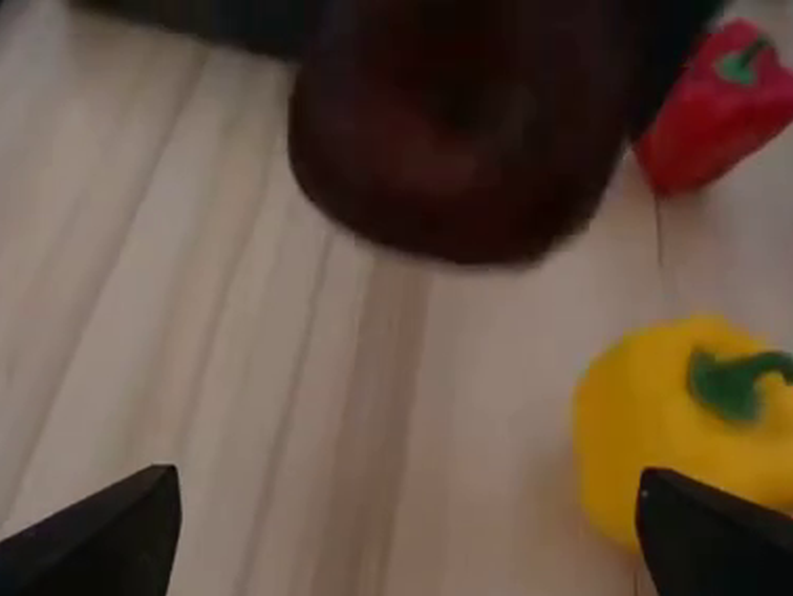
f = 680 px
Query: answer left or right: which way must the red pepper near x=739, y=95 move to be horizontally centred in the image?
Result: left
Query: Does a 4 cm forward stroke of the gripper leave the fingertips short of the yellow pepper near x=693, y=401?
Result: yes
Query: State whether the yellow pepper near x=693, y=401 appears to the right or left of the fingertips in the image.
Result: right
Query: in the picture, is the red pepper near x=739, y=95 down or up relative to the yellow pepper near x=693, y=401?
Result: up
